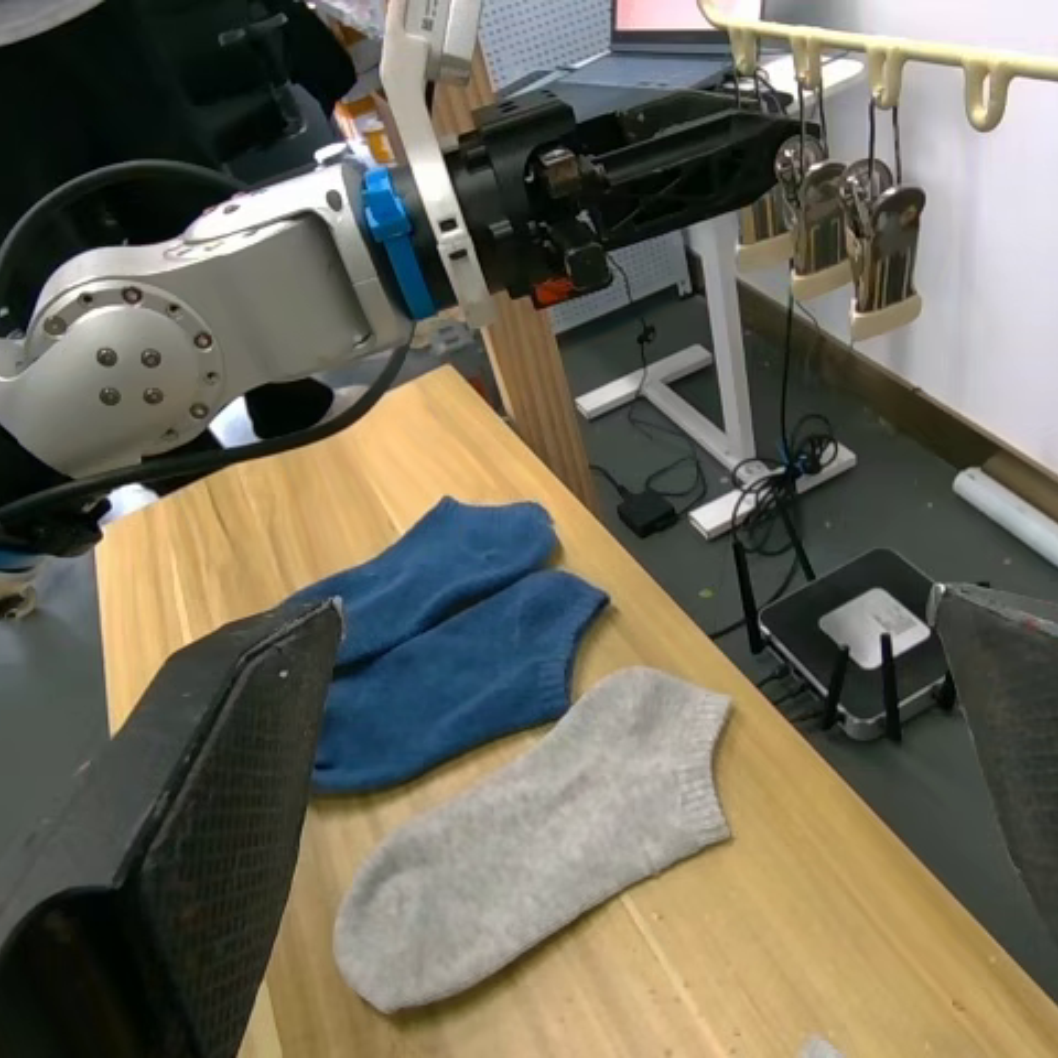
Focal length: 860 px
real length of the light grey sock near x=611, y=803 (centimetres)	18.2
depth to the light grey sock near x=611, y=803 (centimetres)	35.9
